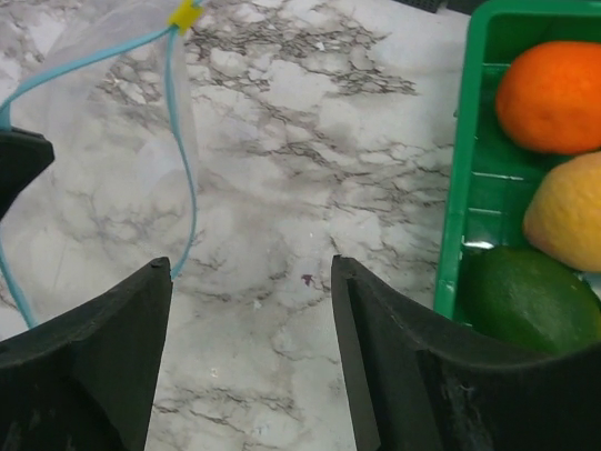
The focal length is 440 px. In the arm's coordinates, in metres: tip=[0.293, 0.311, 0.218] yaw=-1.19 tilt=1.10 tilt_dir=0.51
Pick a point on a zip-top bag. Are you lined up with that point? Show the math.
Zip-top bag: at (133, 87)
Where the gripper would land if lowered vertically: (329, 288)
Offset right in the picture ~ -0.174 m
Offset up in the picture ~ 0.192 m
Picture right, in the arm's axes = (cos(yaw), sin(yaw)) = (cos(-1.19), sin(-1.19)) = (0.372, -0.928)
Picture up, in the arm's axes = (-sin(yaw), cos(yaw)) = (0.928, 0.372)
Move = offset right * picture right + offset up * picture up = -0.174 * (0.372, -0.928) + 0.192 * (0.928, 0.372) = (0.113, 0.233) m
Target = tip + move = (0.293, 0.311) + (0.113, 0.233) = (0.406, 0.544) m
Length of the move = sqrt(0.113**2 + 0.233**2) = 0.259 m
Lined up (within 0.02 m)? 0.259 >= 0.02, so no
